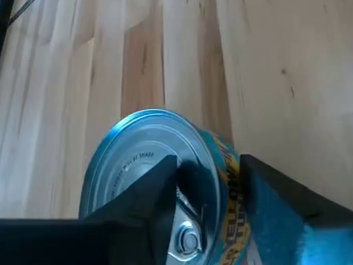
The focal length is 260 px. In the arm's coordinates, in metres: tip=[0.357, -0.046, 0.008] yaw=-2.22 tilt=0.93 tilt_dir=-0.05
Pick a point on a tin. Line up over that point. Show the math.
Tin: at (136, 151)
Where the gripper would land: (212, 168)
Gap right in the image ~ -0.034 m
Gap up in the image ~ 0.010 m
Image right, in the arm's axes = (cos(yaw), sin(yaw)) = (cos(-2.22), sin(-2.22)) = (-0.605, -0.797)
Image up, in the arm's axes = (-sin(yaw), cos(yaw)) = (0.797, -0.605)
Move = gap right * image right + gap up * image up = -0.034 * (-0.605, -0.797) + 0.010 * (0.797, -0.605) = (0.029, 0.021) m
New position = tip + move = (0.357, -0.046) + (0.029, 0.021) = (0.386, -0.025) m
Distance to move = sqrt(0.029**2 + 0.021**2) = 0.036 m
Lined up before the move (within 0.02 m)? 0.036 >= 0.02, so no
